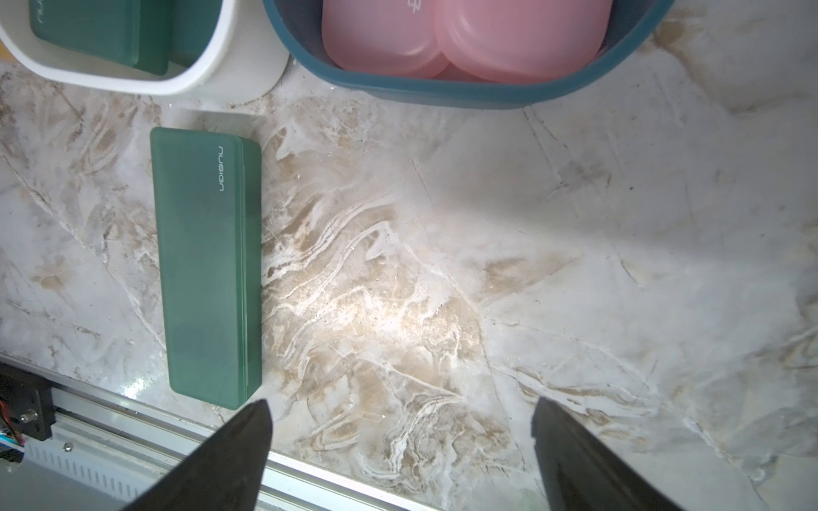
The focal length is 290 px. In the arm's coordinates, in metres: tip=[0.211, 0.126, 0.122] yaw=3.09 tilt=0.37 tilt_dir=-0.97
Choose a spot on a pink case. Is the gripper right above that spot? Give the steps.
Pink case: pixel (379, 36)
Spot straight below the gripper: (441, 303)
Error right in the image: about -0.029 m
Error up in the image: about 0.141 m
Image right, in the arm's axes = (cos(yaw), sin(yaw)) = (cos(3.09), sin(3.09)) = (-0.999, 0.052)
Image up, in the arm's axes = (-sin(yaw), cos(yaw)) = (-0.052, -0.999)
Move = error right * image right + error up * image up = -0.029 * (-0.999, 0.052) + 0.141 * (-0.052, -0.999) = (0.022, -0.142) m
Target = tip + move = (0.211, 0.126) + (0.022, -0.142) = (0.233, -0.016) m
Length of the move = sqrt(0.022^2 + (-0.142)^2) = 0.144 m
Lined up (within 0.02 m)? 0.144 >= 0.02, so no
